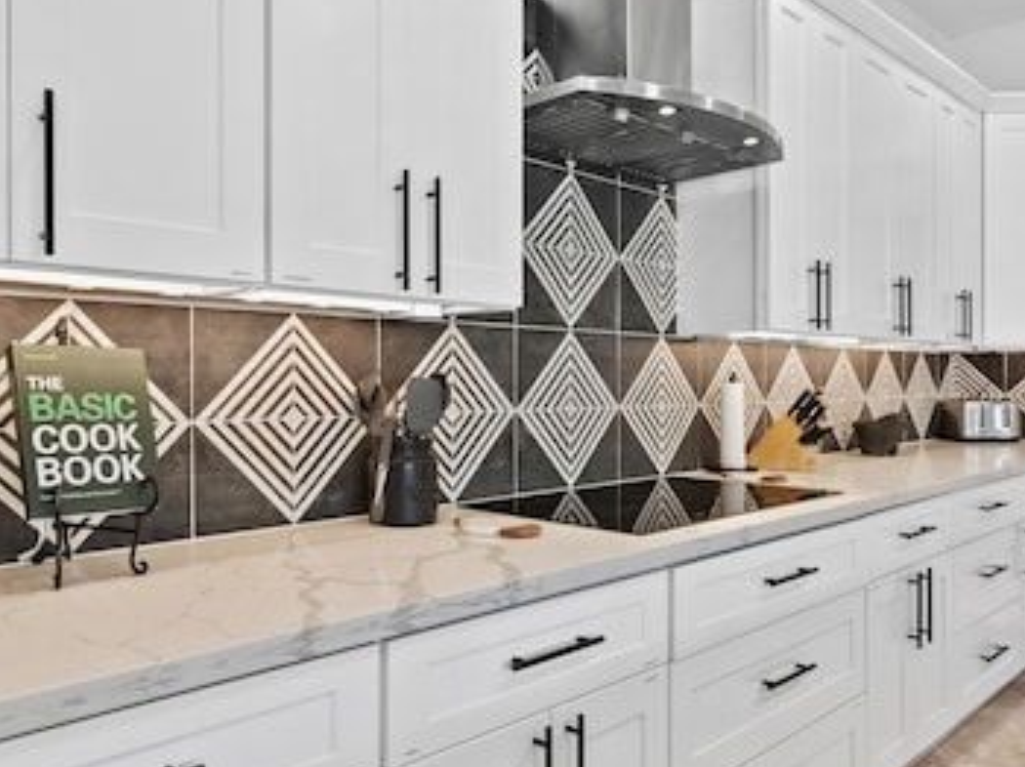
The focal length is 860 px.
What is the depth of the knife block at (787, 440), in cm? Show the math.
Edges: (748, 449), (820, 449)
True span ≈ 23.5 cm
Span in pixels = 820 - 748 = 72 px
Depth = focal length * true span / span in pixels = 860 * 23.5 / 72 = 280.7 cm
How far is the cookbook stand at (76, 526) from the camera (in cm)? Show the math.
Edges: (31, 560), (147, 560)
True span ≈ 19.7 cm
Span in pixels = 147 - 31 = 116 px
Depth = focal length * true span / span in pixels = 860 * 19.7 / 116 = 146.1 cm
